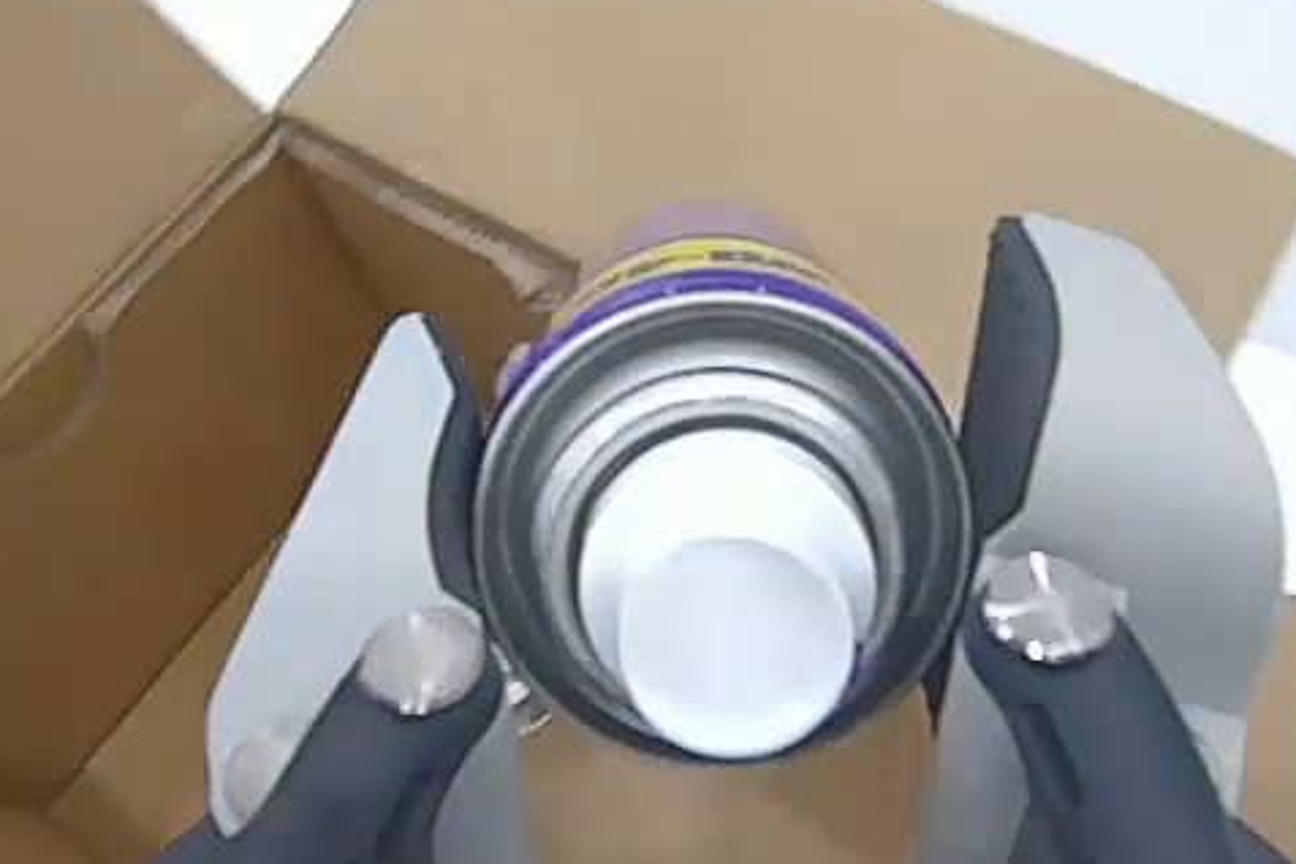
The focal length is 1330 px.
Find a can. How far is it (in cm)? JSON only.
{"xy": [721, 493], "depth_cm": 9.1}
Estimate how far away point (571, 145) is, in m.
0.400
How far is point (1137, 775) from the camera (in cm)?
8.0
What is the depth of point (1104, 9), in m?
1.473
